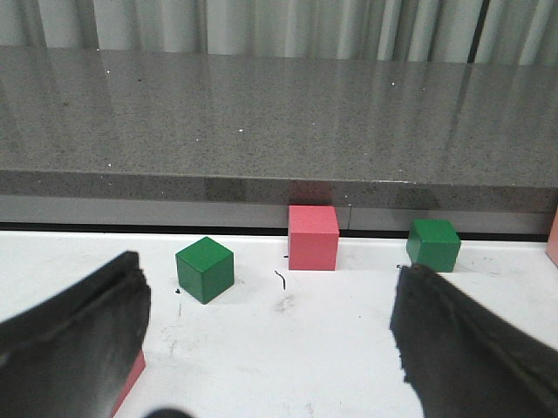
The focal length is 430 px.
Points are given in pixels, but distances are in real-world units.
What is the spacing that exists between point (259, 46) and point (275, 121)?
0.477 metres

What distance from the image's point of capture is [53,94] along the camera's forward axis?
0.787 m

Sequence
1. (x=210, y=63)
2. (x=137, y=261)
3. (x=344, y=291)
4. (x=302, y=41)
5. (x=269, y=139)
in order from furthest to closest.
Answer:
(x=302, y=41) > (x=210, y=63) > (x=269, y=139) > (x=344, y=291) > (x=137, y=261)

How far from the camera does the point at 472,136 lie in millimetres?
685

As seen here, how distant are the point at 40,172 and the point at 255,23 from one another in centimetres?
71.3

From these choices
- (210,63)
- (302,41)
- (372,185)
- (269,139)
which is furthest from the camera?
(302,41)

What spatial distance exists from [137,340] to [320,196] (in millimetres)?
471

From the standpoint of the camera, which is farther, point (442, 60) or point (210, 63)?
point (442, 60)

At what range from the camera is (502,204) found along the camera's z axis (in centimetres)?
57.0

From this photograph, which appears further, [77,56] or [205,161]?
[77,56]

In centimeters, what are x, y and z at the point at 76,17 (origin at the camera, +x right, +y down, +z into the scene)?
(-50.8, -42.9, 107.7)

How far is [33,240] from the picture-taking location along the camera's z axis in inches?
22.60

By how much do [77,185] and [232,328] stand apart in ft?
0.922

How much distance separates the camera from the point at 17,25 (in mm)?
1094

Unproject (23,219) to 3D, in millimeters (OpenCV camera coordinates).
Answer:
(-352, 40, 594)

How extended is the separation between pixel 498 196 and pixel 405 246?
0.440 feet

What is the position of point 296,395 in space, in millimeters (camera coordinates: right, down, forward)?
(15, 189, 395)

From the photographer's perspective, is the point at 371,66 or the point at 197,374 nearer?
the point at 197,374

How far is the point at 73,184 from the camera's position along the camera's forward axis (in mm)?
558

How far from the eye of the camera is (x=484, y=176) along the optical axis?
1.876 ft

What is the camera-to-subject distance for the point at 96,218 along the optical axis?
59.2cm

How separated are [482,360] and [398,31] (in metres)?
1.128

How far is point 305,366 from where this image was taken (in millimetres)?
423
